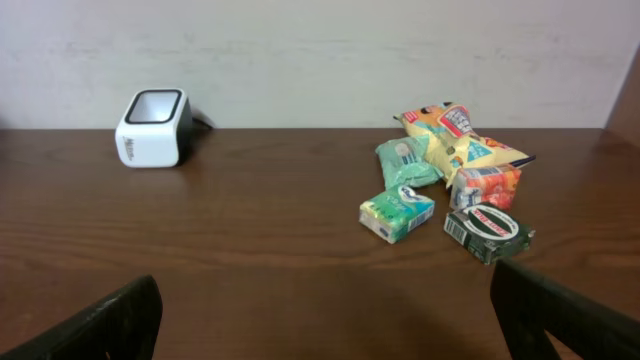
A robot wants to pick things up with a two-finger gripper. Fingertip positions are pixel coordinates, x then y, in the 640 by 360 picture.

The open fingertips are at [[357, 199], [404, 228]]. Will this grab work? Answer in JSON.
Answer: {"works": false, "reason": "finger_hits_object"}

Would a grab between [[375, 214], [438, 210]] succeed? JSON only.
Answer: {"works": false, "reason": "finger_hits_object"}

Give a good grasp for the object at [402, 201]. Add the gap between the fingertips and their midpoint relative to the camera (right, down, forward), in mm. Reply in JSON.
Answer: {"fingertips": [[346, 221], [424, 239]], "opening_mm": 87, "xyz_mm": [73, 56, 357]}

